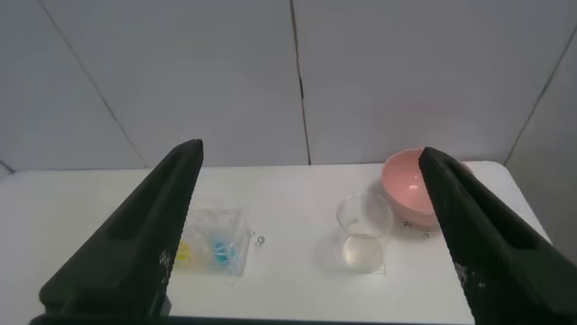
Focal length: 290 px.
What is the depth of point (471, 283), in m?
0.086
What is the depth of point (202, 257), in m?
0.502
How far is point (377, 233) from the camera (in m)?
0.506
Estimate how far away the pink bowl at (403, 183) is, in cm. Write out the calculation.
Actual size ≈ 13.2 cm
Edges: (399, 153), (415, 224)
Size in the image = sqrt((415 - 399)^2 + (224 - 153)^2) = 73 px
Depth = focal length * actual size / size in the image = 290 * 13.2 / 73 = 52.4 cm
